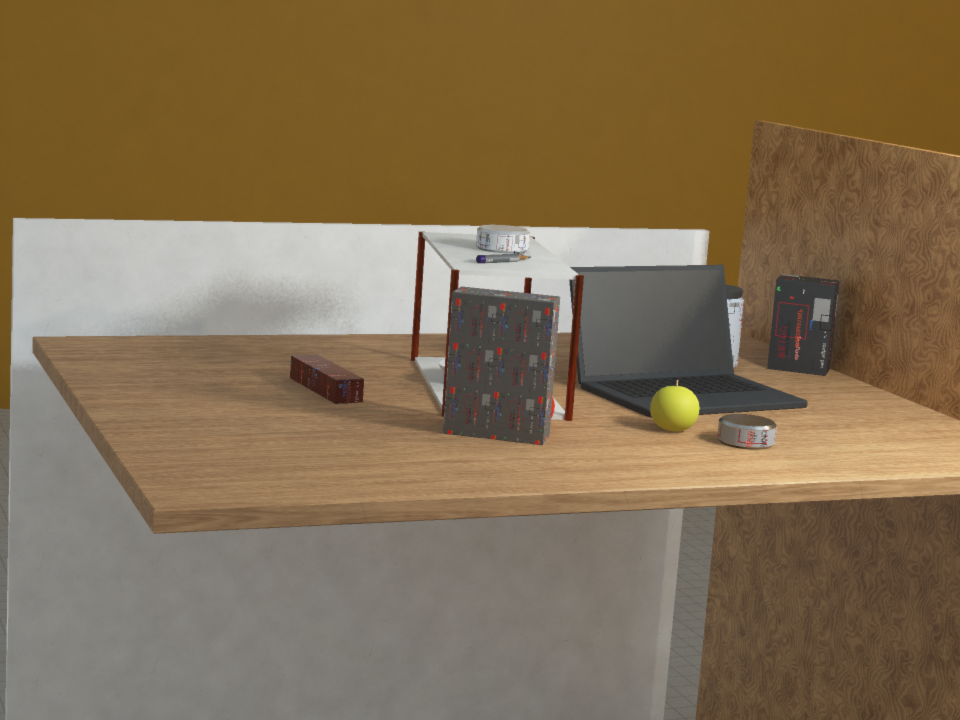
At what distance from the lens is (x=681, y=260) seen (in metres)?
3.70

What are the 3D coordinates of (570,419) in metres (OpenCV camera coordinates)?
(0.137, 0.090, 2.719)

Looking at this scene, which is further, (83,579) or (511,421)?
(83,579)

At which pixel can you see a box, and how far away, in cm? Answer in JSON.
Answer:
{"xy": [327, 379], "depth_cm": 274.4}

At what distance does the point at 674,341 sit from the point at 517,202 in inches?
128.51

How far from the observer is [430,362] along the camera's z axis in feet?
9.97

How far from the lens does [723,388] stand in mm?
2964

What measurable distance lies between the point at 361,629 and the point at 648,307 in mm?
1007

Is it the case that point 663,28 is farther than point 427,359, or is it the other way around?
point 663,28

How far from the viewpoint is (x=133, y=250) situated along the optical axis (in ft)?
10.75

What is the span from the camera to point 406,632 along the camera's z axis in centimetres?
364.8

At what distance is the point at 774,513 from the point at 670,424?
846mm

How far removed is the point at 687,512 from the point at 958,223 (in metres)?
2.74

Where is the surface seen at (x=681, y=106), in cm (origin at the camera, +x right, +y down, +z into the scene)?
(70.1, -88.2, 624.1)

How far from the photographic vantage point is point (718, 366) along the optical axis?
3.08 m

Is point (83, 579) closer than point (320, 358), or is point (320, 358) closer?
point (320, 358)

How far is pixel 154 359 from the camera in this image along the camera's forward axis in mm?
2946

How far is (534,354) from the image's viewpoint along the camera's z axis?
99.90 inches
